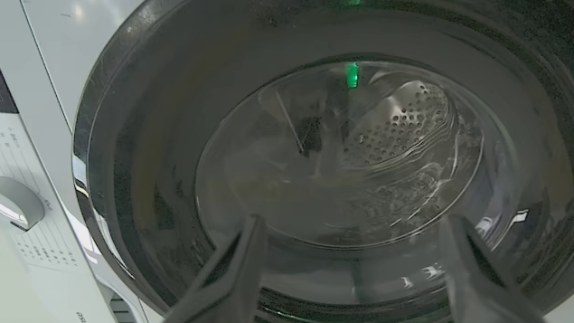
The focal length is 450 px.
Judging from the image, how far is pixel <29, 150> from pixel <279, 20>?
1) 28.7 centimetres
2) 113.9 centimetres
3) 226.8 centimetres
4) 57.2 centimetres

1

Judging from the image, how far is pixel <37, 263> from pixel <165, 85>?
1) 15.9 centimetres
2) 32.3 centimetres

2

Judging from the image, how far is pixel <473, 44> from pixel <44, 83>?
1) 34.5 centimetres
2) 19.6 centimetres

1

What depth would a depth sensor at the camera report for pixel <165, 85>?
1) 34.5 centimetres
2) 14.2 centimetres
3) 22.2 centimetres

1

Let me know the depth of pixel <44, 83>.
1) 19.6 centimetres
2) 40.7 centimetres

2

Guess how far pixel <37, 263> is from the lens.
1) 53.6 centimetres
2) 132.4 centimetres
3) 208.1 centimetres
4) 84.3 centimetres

1

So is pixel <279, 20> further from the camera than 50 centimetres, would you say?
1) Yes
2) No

2

